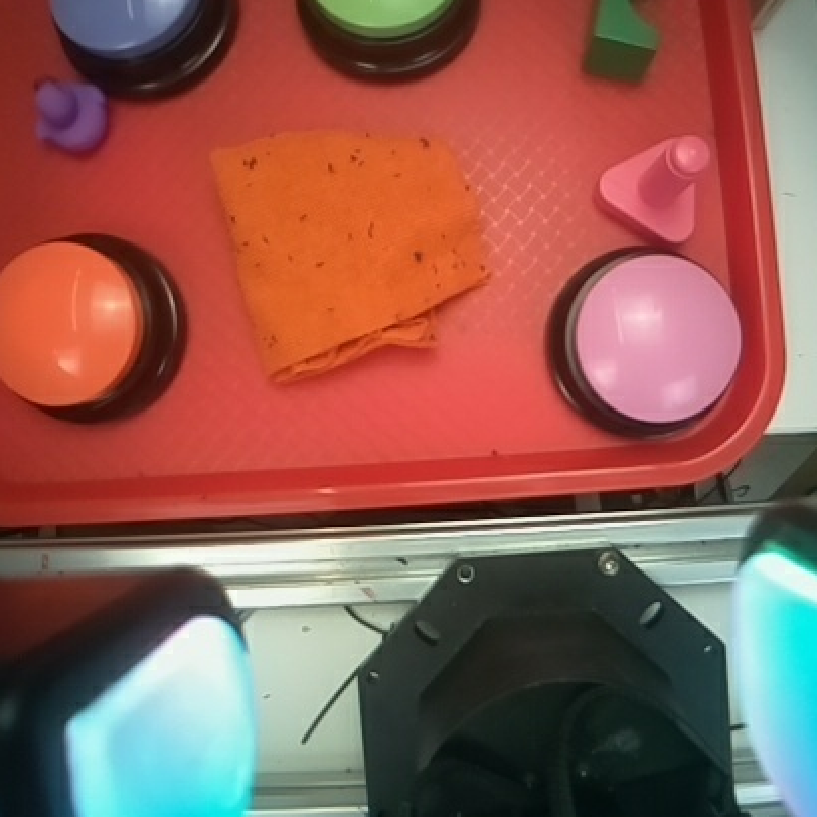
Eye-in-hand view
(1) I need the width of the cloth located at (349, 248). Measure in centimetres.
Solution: 11
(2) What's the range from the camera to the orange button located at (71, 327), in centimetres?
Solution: 26
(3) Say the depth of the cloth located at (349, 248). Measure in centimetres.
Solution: 29
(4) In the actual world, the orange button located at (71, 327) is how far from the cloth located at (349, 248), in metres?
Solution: 0.12
